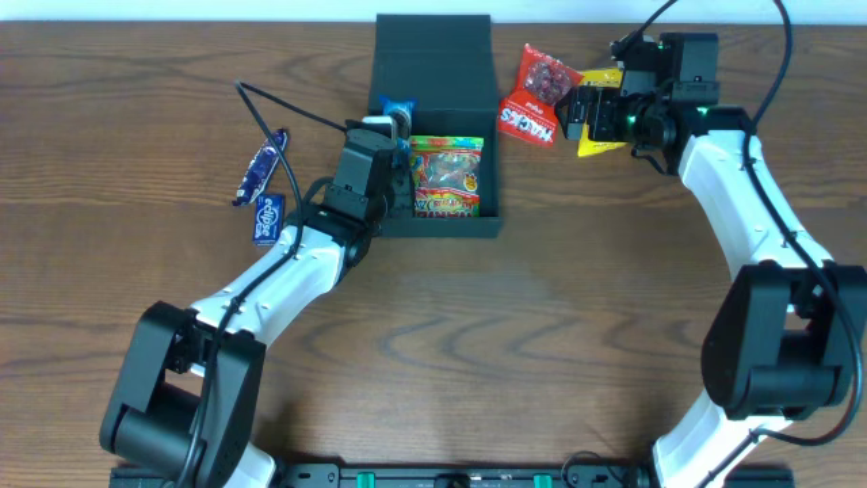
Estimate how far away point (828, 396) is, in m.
0.478
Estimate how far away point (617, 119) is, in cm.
76.1
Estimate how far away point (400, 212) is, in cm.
80.1
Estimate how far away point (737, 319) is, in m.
0.472
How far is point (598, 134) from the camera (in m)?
0.768
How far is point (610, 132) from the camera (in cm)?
77.3
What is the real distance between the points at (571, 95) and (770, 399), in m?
0.443
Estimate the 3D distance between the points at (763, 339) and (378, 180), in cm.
40.4
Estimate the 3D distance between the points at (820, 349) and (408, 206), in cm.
47.6
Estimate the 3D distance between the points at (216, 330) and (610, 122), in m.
0.536
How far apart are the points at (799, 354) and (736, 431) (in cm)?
9.9
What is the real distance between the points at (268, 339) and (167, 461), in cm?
11.8
